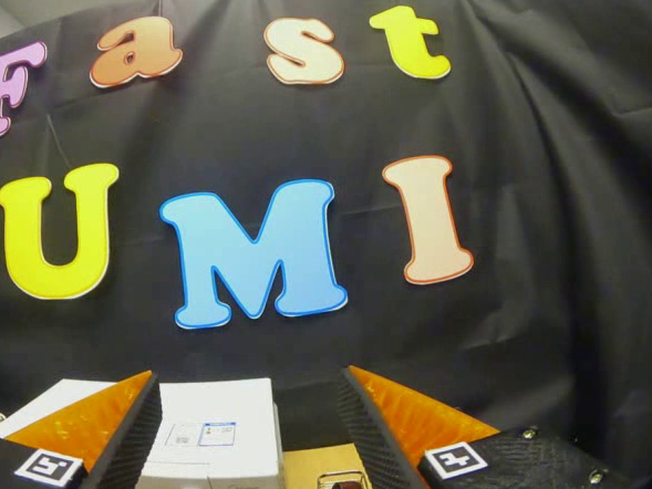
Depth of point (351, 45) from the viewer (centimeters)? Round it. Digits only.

74

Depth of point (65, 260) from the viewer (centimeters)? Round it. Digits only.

58

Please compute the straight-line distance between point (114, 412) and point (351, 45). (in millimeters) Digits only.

907

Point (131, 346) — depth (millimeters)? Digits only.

617

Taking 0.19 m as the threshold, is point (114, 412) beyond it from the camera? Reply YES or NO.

NO

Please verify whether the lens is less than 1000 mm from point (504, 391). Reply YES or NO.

YES

